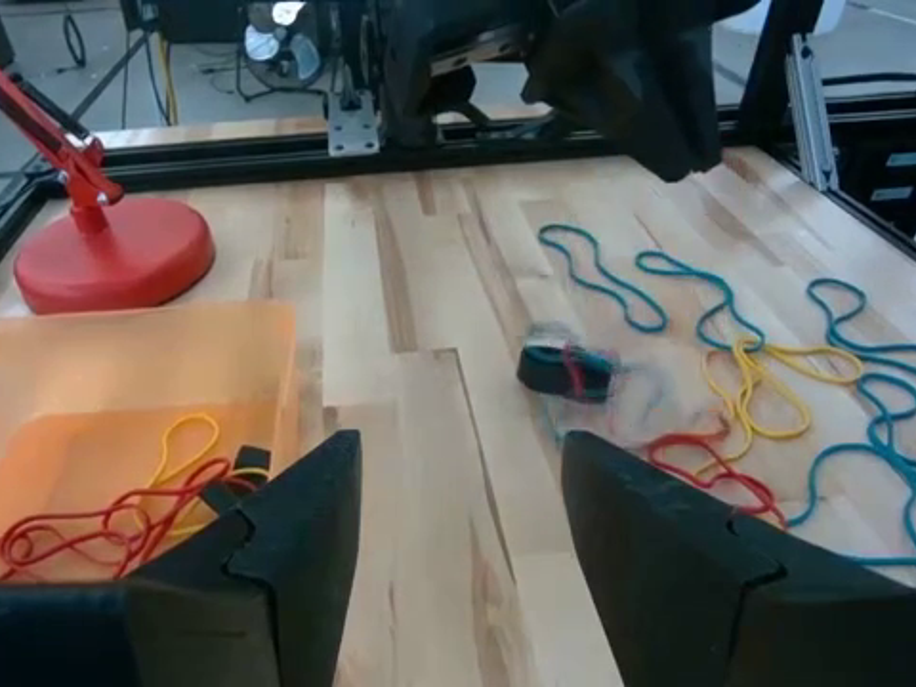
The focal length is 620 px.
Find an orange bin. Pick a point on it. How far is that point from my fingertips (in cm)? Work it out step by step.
Where the fingertips would meet: pixel (465, 457), depth ≈ 11.0 cm
Orange bin: pixel (18, 430), depth ≈ 35.8 cm
Ahead = object depth − fingertip depth = 35.8 − 11.0 = 24.8 cm
Right of the fingertips ≈ -23.8 cm
Down from the fingertips ≈ 2.8 cm
Total distance = √(ahead² + right² + down²) = √(24.8² + (-23.8)² + 2.8²) = 34.5 cm
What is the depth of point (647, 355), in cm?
39.4
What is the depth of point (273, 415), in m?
0.364
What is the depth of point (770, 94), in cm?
60.3
